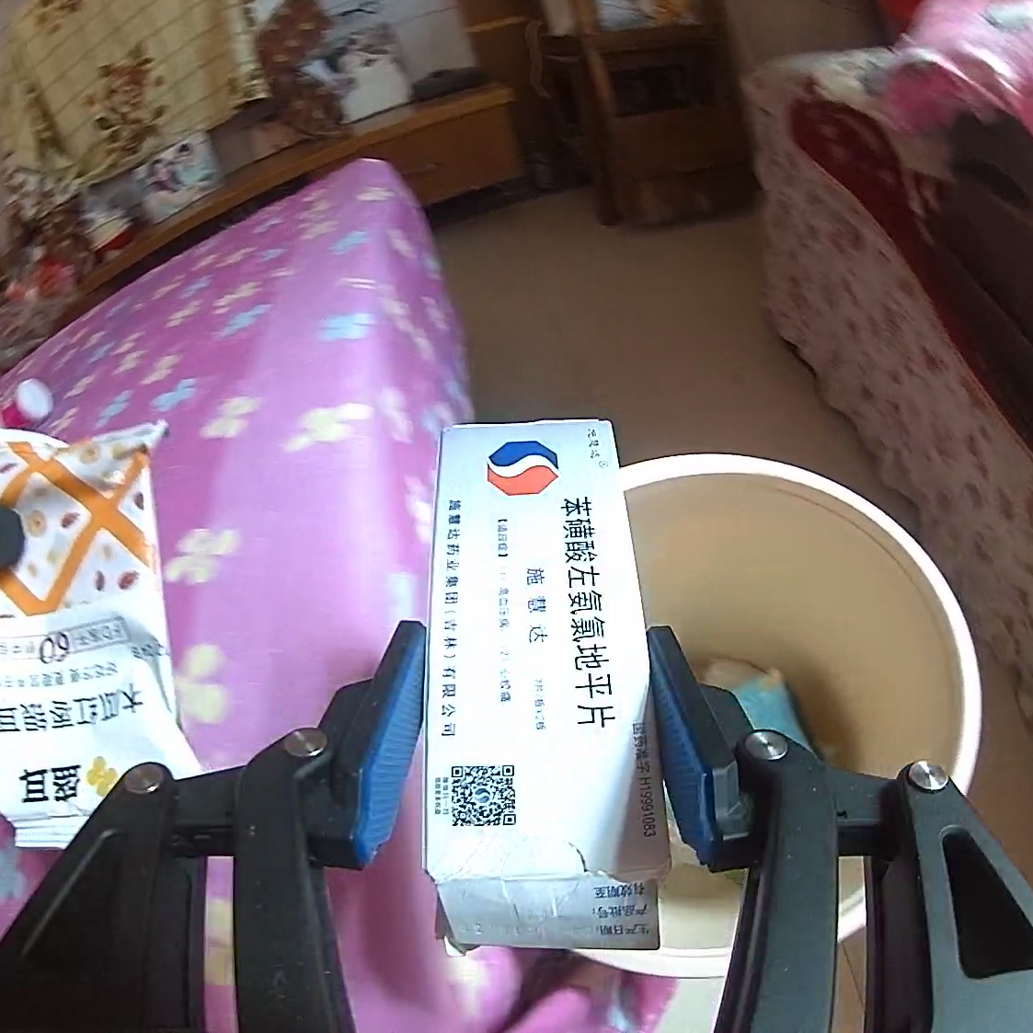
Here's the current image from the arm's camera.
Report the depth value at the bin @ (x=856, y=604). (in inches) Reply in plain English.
Along the camera's viewing axis, the bin @ (x=856, y=604) is 11.3 in out.
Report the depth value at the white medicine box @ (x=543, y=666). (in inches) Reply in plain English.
Along the camera's viewing axis, the white medicine box @ (x=543, y=666) is 4.1 in out.
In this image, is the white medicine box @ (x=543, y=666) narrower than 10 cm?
yes
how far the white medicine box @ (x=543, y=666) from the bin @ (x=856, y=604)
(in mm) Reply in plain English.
The straight-line distance between the white medicine box @ (x=543, y=666) and the bin @ (x=856, y=604) is 265 mm.
